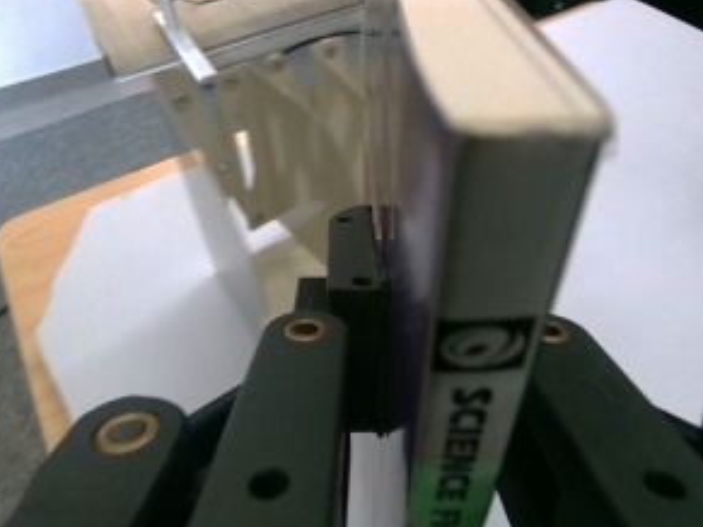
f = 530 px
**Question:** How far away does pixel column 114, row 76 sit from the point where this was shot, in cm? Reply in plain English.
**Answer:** Pixel column 114, row 76 sits about 178.8 centimetres away.

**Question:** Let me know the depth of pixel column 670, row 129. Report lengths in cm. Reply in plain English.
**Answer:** About 51.4 centimetres from the camera.

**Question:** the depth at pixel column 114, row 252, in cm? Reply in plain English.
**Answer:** Close to 43.2 centimetres.

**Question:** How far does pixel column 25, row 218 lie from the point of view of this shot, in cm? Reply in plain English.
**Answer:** 48.2 centimetres from the camera.

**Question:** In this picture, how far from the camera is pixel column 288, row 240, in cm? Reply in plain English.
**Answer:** About 42.3 centimetres from the camera.

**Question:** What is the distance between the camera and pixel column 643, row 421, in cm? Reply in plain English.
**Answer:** Approximately 6.0 centimetres.

